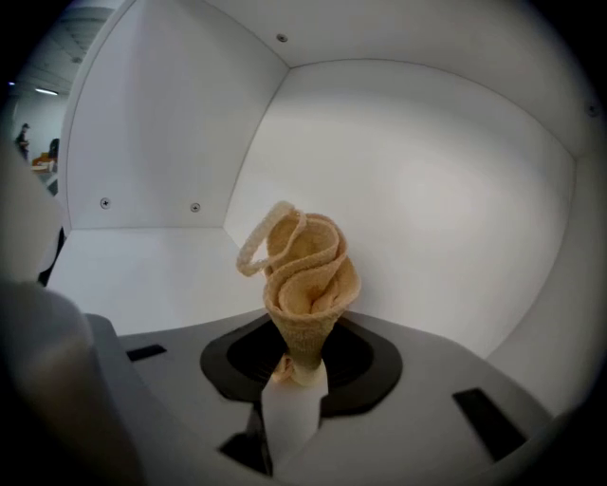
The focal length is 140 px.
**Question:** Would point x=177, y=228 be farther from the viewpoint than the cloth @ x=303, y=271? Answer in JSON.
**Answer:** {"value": true}

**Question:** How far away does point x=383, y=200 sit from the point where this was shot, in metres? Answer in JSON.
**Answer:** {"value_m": 0.104}

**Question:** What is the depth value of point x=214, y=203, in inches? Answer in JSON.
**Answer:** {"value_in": 8.6}

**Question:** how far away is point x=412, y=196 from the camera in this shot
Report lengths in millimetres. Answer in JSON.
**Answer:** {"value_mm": 91}

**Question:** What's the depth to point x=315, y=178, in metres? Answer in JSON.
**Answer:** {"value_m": 0.139}

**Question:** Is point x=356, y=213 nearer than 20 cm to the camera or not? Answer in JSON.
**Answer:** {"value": true}

